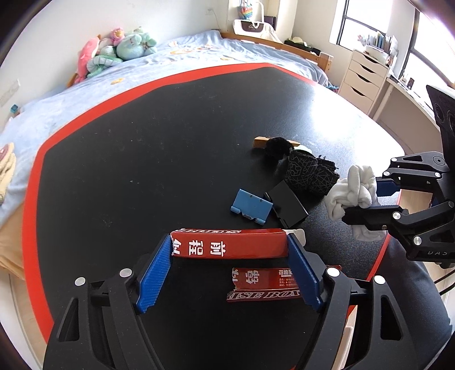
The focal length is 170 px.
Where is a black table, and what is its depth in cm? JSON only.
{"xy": [142, 158], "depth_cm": 18.5}
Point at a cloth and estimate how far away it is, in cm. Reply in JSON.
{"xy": [353, 193], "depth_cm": 10.6}
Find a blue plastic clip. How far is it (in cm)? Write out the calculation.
Location: (250, 206)
Opposite edges: (234, 199), (268, 214)
Apparent size = sqrt((268 - 234)**2 + (214 - 199)**2) = 37 px
Physical size ~ 3.2 cm
Depth = focal length * physical size / apparent size = 170 * 3.2 / 37 = 14.7 cm
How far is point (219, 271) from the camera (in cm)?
12.6
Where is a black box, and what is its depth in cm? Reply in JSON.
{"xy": [289, 203], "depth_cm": 14.7}
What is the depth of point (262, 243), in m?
0.107
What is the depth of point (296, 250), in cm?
9.0
